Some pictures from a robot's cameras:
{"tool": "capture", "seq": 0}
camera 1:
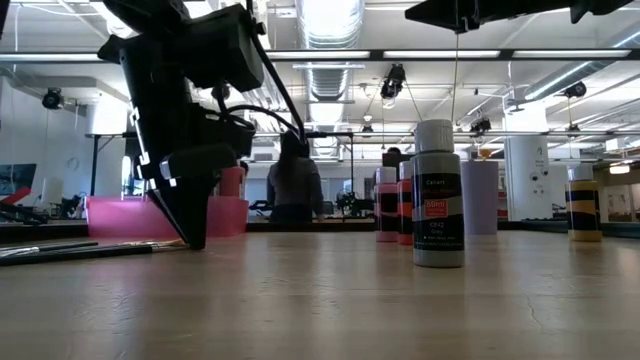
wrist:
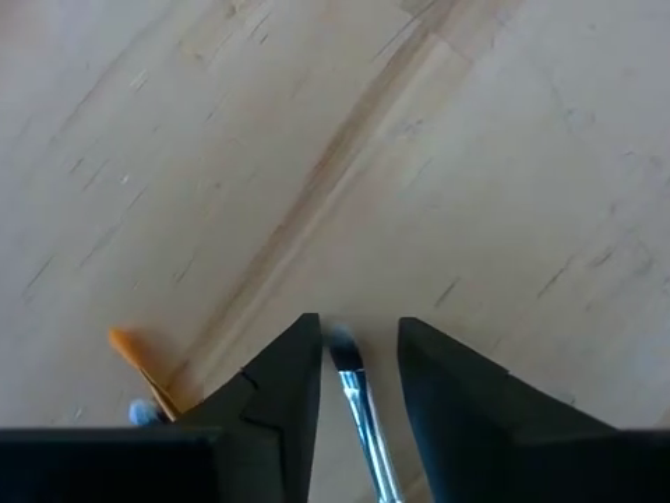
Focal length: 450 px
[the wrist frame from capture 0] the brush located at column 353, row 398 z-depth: 11 cm
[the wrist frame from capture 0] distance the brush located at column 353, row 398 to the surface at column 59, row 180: 9 cm
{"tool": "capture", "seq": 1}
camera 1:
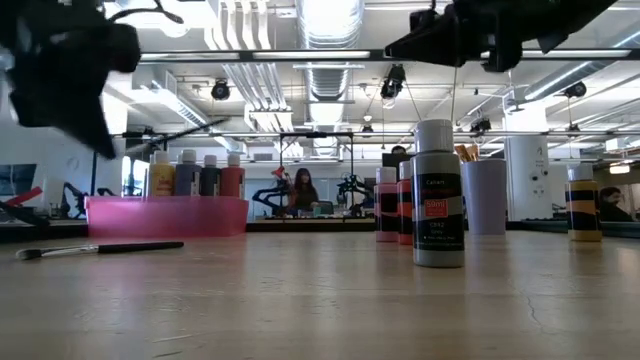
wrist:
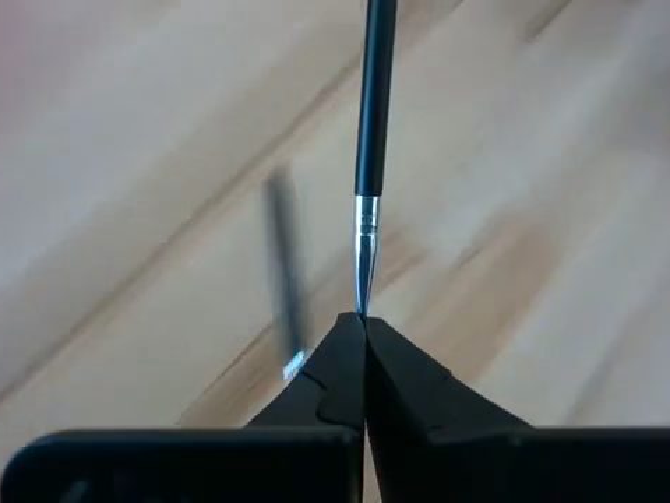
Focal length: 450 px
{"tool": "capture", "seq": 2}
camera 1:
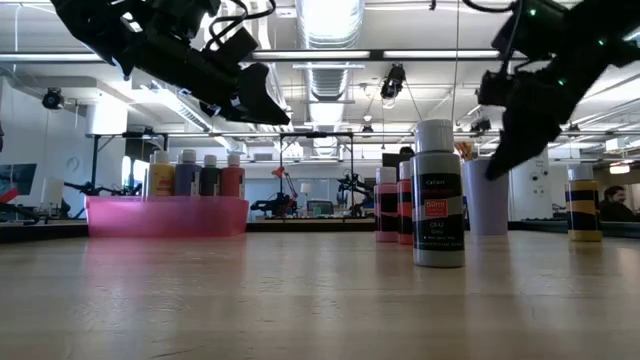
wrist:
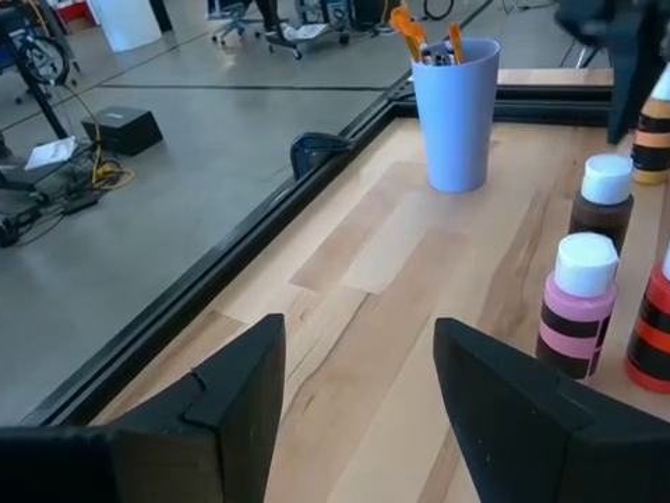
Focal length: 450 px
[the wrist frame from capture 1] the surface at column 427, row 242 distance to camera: 22 cm
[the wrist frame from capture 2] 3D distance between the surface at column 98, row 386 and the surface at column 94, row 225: 229 cm
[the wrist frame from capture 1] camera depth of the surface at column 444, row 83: 24 cm
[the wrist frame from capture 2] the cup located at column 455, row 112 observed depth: 40 cm
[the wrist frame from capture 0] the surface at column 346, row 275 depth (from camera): 11 cm
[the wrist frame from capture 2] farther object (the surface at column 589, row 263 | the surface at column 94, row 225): The surface at column 94, row 225
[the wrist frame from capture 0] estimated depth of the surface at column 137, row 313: 11 cm
